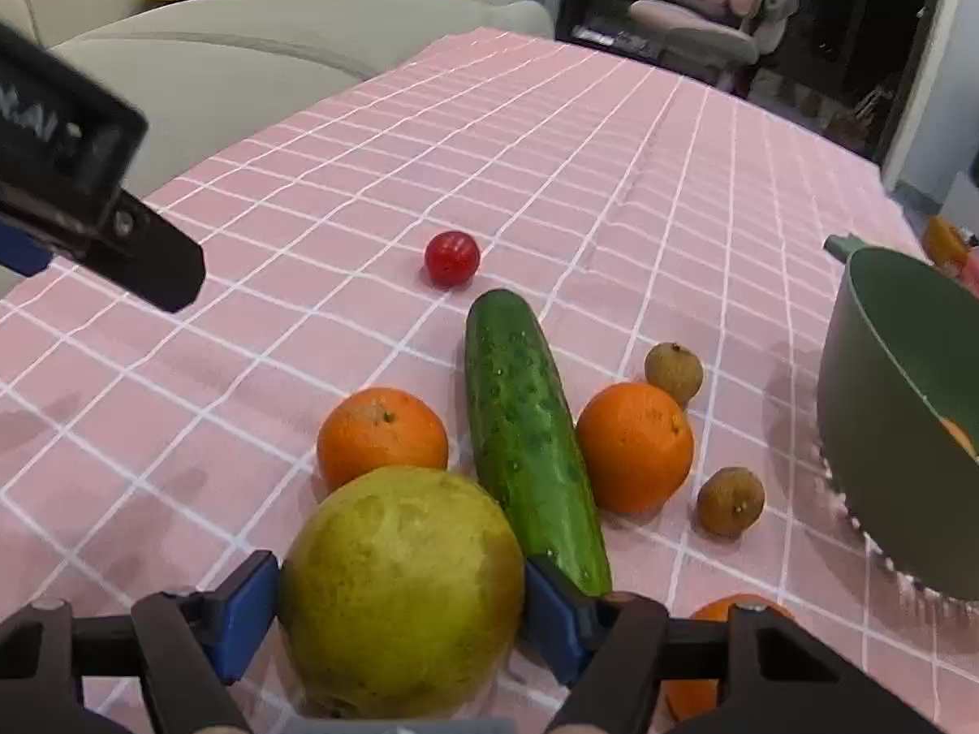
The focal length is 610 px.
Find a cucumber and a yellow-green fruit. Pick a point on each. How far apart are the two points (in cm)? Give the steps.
Cucumber: pixel (528, 435), depth ≈ 19.4 cm
Yellow-green fruit: pixel (401, 591), depth ≈ 11.2 cm
Gap in the image plane ≈ 5.0 cm
Depth gap = 19.4 − 11.2 = 8.2 cm
Distance = √(gap in the image plane² + depth gap²) = √(5.0² + 8.2²) = 9.6 cm
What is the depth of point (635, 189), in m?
0.422
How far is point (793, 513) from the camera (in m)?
0.224
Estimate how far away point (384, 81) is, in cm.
56.6
